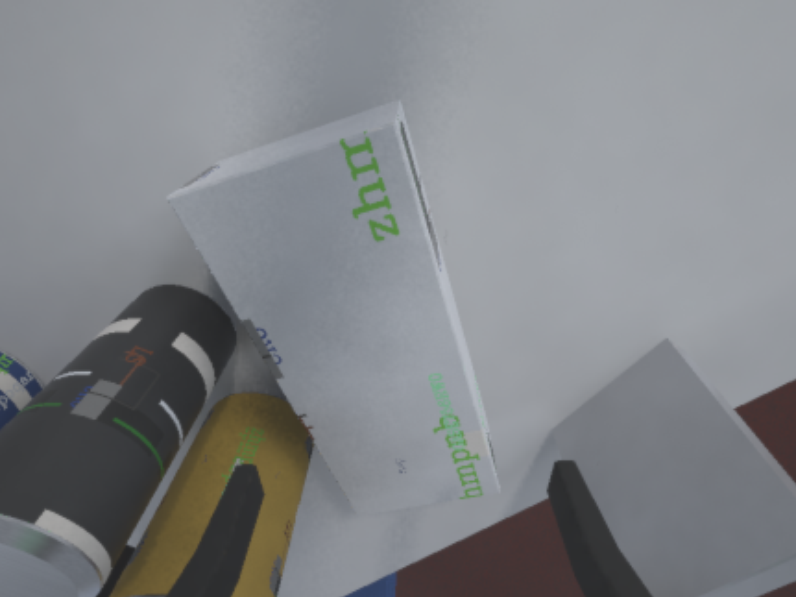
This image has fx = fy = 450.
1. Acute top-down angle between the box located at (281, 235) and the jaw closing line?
74°.
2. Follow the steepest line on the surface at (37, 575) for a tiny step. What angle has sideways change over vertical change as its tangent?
90°.
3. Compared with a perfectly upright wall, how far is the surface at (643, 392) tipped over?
0°.
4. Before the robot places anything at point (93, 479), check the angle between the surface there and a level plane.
90°.
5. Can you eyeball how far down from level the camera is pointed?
60°.
